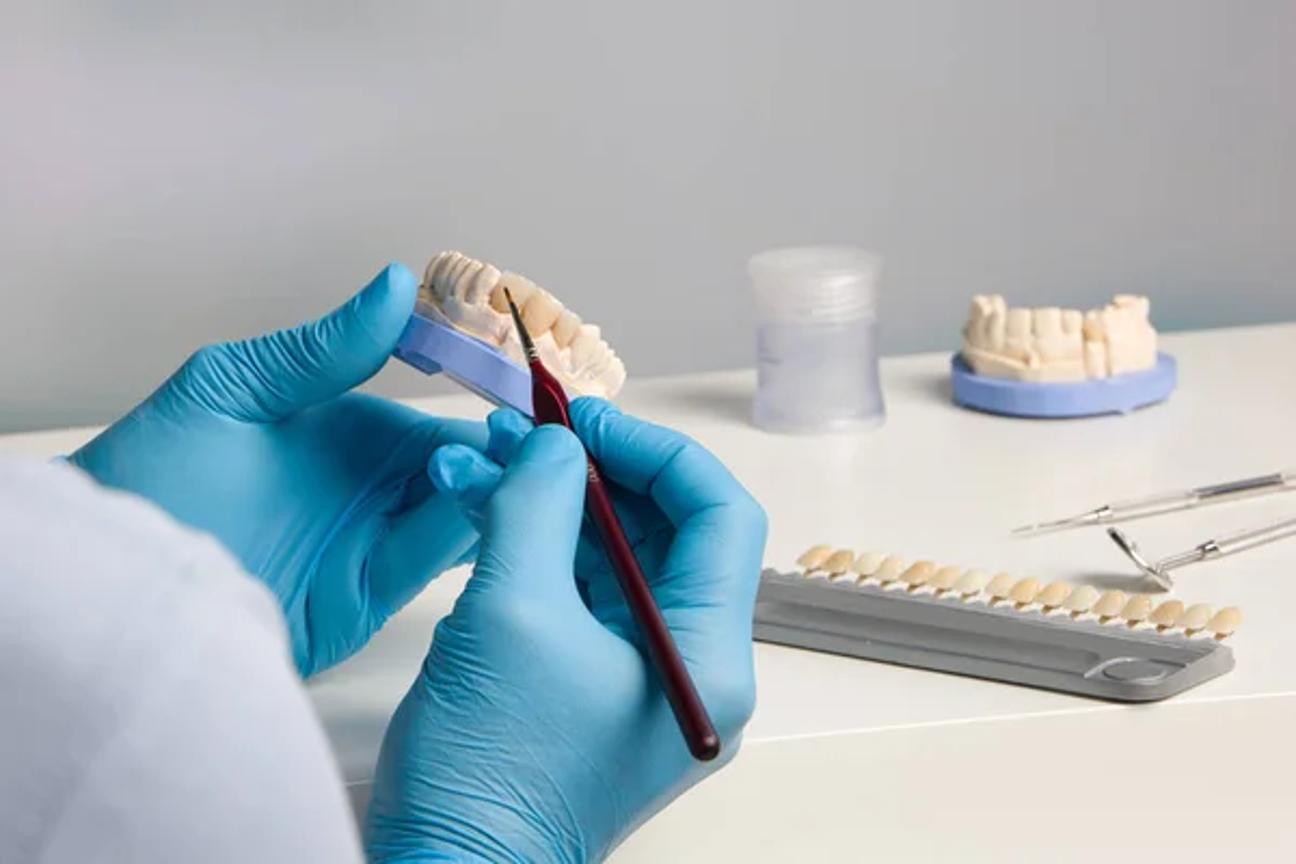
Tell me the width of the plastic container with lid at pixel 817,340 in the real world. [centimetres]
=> Approximately 4.4 cm
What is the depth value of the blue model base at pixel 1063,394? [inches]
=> Approximately 39.7 in
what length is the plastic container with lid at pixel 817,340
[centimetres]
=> Approximately 6.8 cm
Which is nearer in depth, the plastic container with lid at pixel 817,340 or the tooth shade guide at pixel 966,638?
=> The tooth shade guide
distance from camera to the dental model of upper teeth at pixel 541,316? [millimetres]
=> Approximately 852 mm
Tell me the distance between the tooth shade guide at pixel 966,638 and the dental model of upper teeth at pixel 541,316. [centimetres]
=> Approximately 16.9 cm
